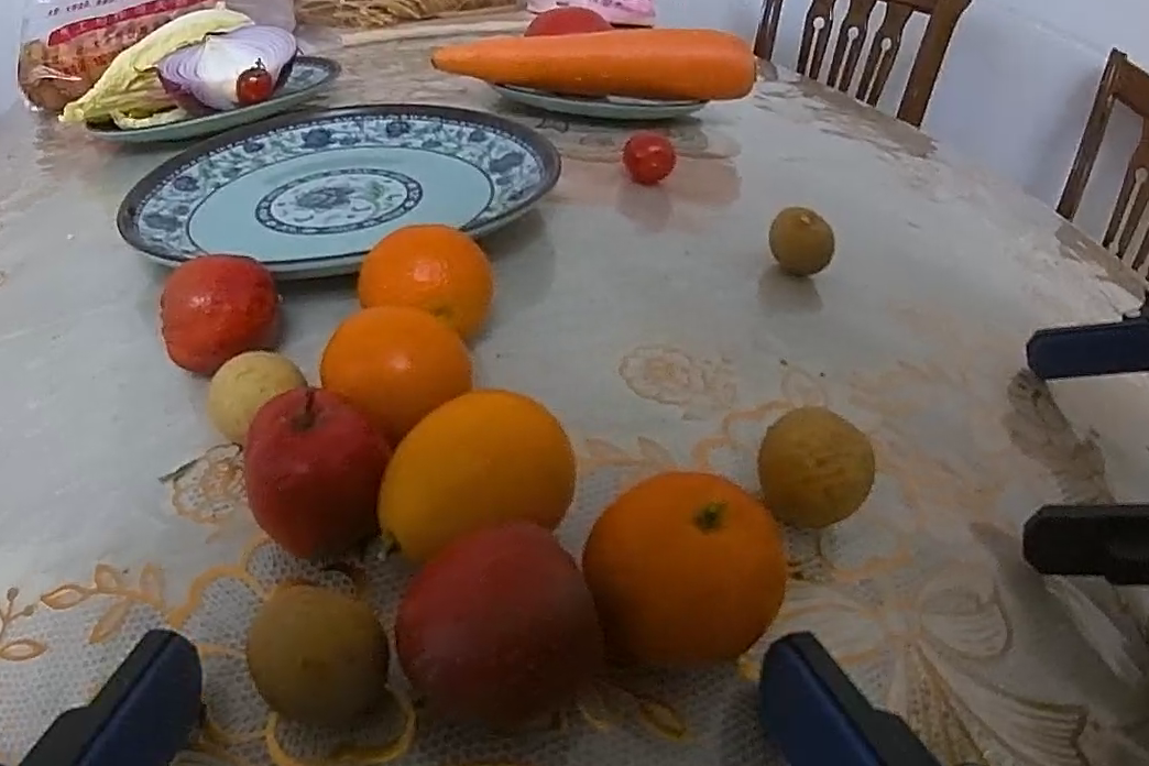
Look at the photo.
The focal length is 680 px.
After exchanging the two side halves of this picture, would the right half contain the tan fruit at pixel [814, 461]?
no
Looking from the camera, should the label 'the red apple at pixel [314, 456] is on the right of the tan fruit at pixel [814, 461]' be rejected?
yes
